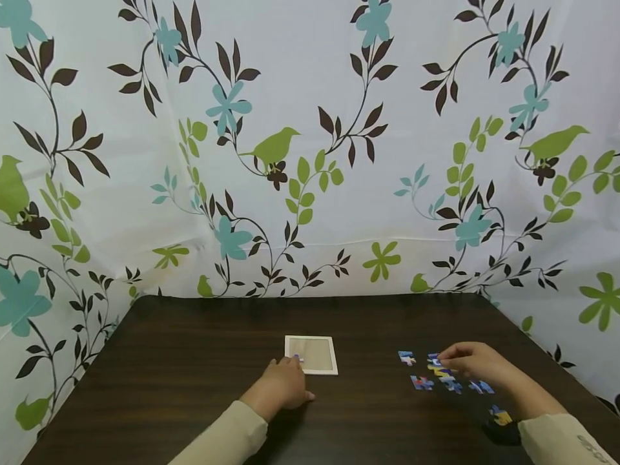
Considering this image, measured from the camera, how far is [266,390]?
0.44m

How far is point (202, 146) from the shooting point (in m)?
0.53

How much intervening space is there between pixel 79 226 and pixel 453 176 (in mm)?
746

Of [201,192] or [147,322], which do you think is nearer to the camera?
[201,192]

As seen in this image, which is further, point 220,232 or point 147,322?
point 147,322

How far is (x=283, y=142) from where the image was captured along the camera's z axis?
0.56 meters

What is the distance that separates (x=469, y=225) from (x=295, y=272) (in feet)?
1.40

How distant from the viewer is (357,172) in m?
0.62

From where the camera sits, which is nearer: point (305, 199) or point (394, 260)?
point (305, 199)

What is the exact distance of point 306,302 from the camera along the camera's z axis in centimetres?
85.0

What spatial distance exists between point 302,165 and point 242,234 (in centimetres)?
20.6

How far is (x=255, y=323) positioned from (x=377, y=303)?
1.153 ft

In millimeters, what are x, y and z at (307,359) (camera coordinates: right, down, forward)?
(-6, 303, 638)

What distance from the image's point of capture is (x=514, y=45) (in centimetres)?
55.6

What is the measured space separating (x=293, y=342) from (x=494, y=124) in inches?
25.86

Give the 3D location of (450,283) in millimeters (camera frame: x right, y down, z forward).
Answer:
(376, 153, 850)

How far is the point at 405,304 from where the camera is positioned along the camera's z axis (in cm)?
86.4

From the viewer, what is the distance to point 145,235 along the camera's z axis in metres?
0.60

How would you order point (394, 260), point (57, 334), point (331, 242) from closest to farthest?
point (57, 334) → point (331, 242) → point (394, 260)

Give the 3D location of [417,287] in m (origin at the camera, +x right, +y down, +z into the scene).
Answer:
(0.290, 0.167, 0.850)

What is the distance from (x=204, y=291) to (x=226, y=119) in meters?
0.49

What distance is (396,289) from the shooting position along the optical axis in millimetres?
845

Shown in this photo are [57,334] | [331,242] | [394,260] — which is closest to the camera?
[57,334]
